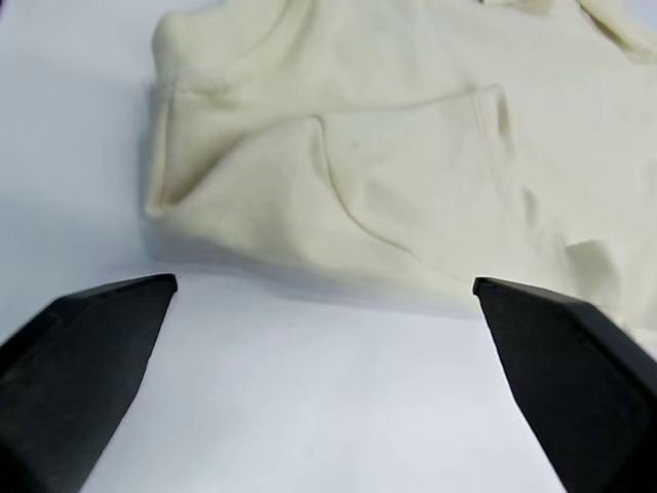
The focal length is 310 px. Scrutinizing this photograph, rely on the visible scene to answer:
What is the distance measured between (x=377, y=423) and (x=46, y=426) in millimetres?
105

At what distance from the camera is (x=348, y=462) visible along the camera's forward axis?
118mm

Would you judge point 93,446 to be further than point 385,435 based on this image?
No

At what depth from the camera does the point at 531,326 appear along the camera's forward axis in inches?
2.84

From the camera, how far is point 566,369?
0.200 ft

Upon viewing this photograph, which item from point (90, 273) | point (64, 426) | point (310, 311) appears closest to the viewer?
point (64, 426)

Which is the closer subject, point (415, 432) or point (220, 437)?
point (220, 437)

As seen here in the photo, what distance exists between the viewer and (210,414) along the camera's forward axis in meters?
0.099

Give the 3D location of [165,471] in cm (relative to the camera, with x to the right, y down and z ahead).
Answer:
(-4.7, 6.0, 8.9)

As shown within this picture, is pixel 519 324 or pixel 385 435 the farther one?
pixel 385 435

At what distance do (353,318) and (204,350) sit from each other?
56mm

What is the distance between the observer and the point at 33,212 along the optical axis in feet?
0.277

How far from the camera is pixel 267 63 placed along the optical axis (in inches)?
4.42

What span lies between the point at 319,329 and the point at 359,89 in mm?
100

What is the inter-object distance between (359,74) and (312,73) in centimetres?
2.3

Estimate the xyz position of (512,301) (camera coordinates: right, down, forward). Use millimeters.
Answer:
(48, 10, 81)

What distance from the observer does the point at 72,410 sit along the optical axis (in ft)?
0.199

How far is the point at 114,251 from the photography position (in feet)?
0.302

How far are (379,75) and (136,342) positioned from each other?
13.7 centimetres

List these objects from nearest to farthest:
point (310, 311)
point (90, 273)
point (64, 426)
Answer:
1. point (64, 426)
2. point (90, 273)
3. point (310, 311)

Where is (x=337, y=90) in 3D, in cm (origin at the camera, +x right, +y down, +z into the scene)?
(0.3, -6.9, 12.6)

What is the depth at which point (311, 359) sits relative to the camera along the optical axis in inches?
4.61
